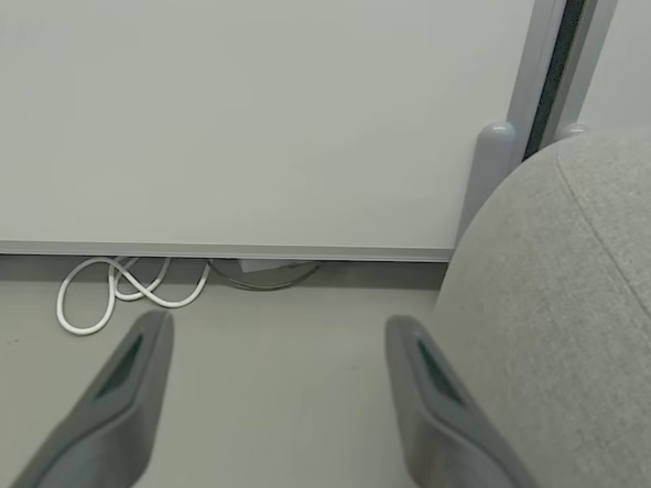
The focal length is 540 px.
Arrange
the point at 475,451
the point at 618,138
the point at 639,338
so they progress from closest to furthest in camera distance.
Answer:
the point at 475,451
the point at 639,338
the point at 618,138

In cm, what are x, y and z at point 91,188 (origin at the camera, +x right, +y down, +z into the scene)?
(-28.3, -6.7, 63.8)

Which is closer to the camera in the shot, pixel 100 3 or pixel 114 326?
pixel 100 3

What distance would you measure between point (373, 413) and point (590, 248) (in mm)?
382

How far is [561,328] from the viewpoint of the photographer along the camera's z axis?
22.8 centimetres

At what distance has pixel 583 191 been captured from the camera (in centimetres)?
28.1

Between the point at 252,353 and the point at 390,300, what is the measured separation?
206 mm

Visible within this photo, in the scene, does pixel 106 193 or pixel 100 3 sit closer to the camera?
pixel 100 3

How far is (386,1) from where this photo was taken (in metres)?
0.535

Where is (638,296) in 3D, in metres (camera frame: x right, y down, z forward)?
(0.117, 0.020, 0.210)

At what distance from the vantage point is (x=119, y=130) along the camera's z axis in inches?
23.61

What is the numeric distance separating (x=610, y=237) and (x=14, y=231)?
678 millimetres

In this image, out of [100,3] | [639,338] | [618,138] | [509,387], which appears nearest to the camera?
[639,338]

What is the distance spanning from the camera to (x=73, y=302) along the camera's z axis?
0.700 m

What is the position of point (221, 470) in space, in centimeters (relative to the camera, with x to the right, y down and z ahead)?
(-10.3, 22.3, 50.4)

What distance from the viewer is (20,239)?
0.676m

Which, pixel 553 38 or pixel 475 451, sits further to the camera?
pixel 553 38

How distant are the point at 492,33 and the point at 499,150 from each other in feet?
0.400

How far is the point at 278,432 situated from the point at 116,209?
338 mm

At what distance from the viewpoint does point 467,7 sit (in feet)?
1.771

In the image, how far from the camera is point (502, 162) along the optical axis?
624 millimetres

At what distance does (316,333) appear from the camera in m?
0.675

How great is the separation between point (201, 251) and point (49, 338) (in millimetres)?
220
